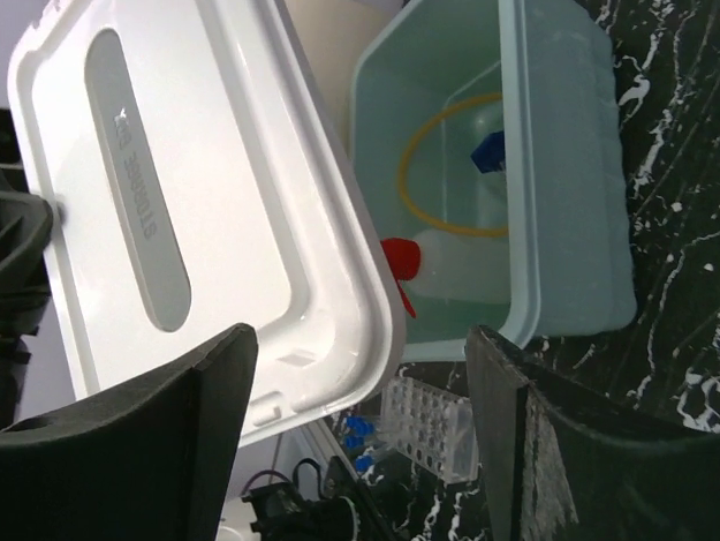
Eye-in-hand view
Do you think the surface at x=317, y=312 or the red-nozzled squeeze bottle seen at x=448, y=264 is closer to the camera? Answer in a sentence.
Of the red-nozzled squeeze bottle seen at x=448, y=264 and the surface at x=317, y=312, the one nearer the lens is the surface at x=317, y=312.
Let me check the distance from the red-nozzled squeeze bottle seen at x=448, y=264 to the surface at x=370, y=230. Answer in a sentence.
The distance of the red-nozzled squeeze bottle seen at x=448, y=264 from the surface at x=370, y=230 is about 24 cm.
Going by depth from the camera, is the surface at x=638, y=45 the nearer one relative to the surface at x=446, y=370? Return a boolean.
True
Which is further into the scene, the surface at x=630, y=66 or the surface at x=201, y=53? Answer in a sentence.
Of the surface at x=630, y=66 and the surface at x=201, y=53, the one with the larger depth is the surface at x=630, y=66.
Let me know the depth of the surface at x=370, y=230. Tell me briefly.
The surface at x=370, y=230 is at a depth of 19 cm.
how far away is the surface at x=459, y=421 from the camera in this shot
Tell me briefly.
The surface at x=459, y=421 sits 51 cm from the camera.
